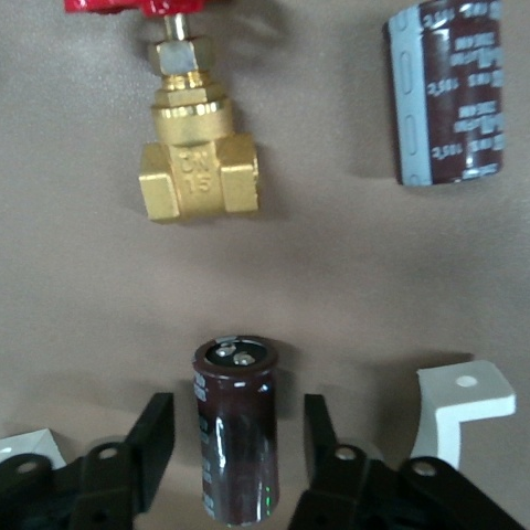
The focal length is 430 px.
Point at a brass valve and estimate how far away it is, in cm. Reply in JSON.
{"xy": [200, 171], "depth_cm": 12.3}
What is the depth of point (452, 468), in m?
0.108
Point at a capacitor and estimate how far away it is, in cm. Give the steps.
Pixel: (234, 367)
Endpoints: (200, 430), (276, 430)
Size in the image = 276 − 200 = 76 px
Actual size ≈ 2.5 cm
Distance from the camera = focal length × actual size ÷ size in the image = 430 × 2.5 ÷ 76 = 14.1 cm
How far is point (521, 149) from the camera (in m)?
0.139
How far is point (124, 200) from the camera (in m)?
0.149
